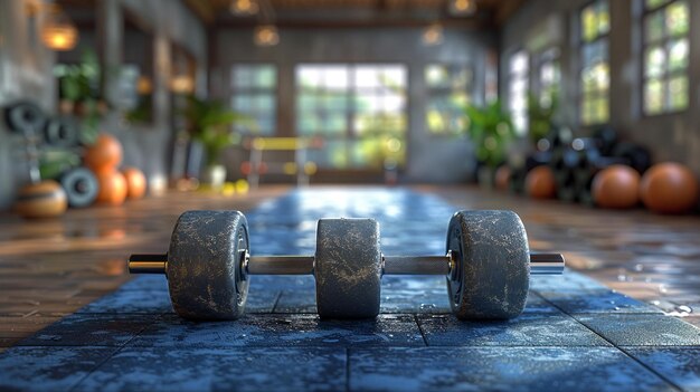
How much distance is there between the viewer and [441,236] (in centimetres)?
386

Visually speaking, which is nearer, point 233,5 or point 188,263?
point 188,263

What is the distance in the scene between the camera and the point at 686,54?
5824 millimetres

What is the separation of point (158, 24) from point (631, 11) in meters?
5.69

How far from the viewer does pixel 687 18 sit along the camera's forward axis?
19.0 ft

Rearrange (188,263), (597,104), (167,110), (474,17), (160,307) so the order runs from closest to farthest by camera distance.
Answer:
(188,263)
(160,307)
(597,104)
(167,110)
(474,17)

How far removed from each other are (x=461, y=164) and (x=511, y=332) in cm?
1099

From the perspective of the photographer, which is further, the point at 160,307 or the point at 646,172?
the point at 646,172

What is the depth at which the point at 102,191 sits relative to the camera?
21.8ft

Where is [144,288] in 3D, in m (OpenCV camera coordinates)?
(-0.65, 0.30, 2.26)

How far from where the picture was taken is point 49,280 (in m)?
2.44

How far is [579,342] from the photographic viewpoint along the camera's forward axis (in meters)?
1.56

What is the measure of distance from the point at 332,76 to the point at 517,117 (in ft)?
10.6

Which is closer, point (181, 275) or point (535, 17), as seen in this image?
point (181, 275)

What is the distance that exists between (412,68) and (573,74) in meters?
4.14

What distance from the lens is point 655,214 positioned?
217 inches

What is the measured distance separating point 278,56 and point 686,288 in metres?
10.6

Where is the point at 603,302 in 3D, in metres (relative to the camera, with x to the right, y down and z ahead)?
(0.73, 0.31, 2.04)

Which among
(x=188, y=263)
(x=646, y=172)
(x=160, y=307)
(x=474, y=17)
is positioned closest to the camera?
(x=188, y=263)

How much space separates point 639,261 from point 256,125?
983cm

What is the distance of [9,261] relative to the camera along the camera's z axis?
289cm

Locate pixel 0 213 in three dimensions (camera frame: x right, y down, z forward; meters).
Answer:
(-2.65, 0.14, 5.40)

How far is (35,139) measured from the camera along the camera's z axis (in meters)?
5.57
